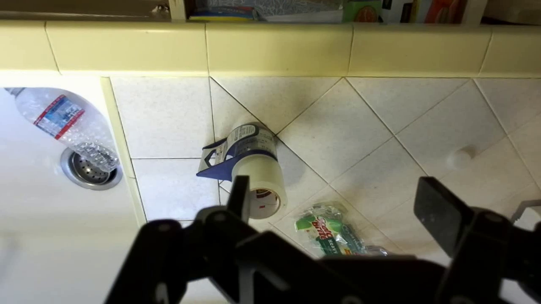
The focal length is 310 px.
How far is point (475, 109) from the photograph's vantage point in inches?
15.02

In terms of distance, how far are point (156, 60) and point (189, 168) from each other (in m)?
0.146

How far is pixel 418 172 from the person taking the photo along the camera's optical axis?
16.94 inches

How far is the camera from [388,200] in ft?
1.497

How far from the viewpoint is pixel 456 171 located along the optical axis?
43.2 centimetres

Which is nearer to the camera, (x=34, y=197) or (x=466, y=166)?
(x=466, y=166)

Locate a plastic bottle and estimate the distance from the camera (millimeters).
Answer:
(67, 123), 503 millimeters

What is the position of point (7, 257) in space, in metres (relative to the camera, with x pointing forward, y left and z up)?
(0.680, 0.580, -0.230)

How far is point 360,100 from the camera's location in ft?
1.214

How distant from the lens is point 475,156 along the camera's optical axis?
420 millimetres

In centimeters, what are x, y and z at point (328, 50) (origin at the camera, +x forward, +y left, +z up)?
(33.4, -5.9, 11.1)

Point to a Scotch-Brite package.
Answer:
[330,232]

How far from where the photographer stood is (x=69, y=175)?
2.055 ft

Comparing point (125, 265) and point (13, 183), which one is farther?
point (13, 183)

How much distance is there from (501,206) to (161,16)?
574 millimetres

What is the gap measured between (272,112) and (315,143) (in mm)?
70

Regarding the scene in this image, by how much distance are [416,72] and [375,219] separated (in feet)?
0.757

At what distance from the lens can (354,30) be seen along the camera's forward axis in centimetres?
32.5

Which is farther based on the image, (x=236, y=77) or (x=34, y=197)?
(x=34, y=197)
